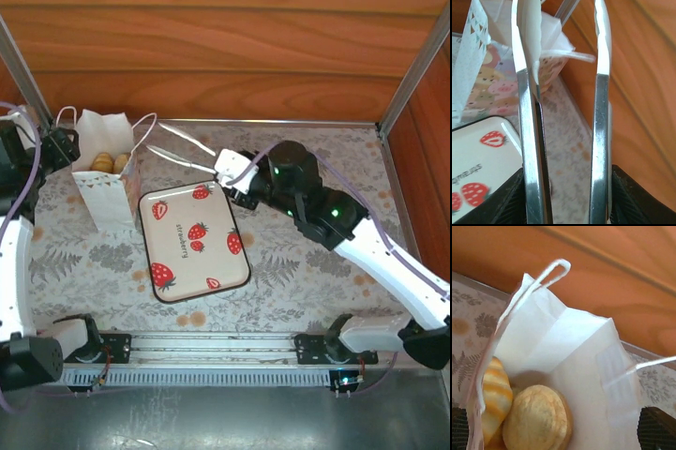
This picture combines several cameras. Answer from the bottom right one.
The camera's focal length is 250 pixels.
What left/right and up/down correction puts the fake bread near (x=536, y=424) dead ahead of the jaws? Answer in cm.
To line the gripper up with the fake bread near (x=536, y=424), it should move 1.8 centimetres to the left and 15.5 centimetres down.

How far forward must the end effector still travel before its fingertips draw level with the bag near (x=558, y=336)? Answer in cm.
To be level with the bag near (x=558, y=336), the gripper must still advance 19.8 centimetres.

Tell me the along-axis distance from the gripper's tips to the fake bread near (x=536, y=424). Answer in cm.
Along where the gripper points, the separation between its tips and the fake bread near (x=536, y=424) is 14.4 centimetres.

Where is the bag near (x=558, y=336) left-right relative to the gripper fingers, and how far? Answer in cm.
For the fingers to line up with the bag near (x=558, y=336), the hand should shift 0.8 centimetres to the right.

